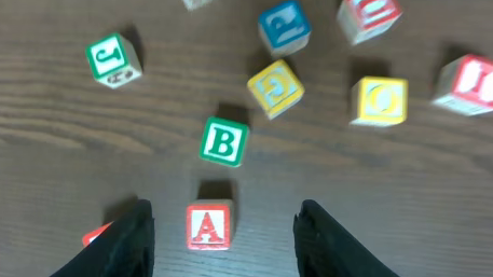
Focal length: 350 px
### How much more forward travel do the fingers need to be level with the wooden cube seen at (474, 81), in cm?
14.3

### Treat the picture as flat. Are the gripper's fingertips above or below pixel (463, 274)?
above

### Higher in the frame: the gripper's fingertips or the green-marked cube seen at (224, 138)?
the green-marked cube seen at (224, 138)

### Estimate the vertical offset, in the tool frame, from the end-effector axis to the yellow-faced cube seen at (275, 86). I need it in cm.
down 3.2

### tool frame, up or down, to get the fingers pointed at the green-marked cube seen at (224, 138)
down

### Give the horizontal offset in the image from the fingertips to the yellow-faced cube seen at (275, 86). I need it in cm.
right 3.9

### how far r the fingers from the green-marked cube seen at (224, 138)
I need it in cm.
15.5

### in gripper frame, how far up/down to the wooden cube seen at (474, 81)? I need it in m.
down 0.021

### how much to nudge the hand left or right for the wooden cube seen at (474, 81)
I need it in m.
right 0.170

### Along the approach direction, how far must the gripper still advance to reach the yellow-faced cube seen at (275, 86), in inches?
6.2

